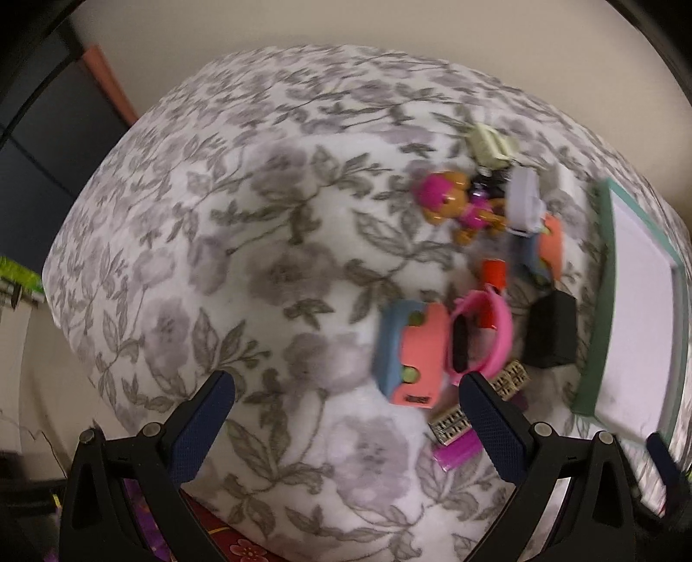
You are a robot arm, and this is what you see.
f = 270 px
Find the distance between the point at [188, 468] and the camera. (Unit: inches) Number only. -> 2.4
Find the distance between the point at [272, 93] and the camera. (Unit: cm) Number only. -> 30.1
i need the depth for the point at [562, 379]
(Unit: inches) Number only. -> 6.3
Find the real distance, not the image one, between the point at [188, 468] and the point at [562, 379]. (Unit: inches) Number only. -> 10.0
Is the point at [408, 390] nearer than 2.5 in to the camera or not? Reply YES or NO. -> NO
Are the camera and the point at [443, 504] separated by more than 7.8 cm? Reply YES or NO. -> YES
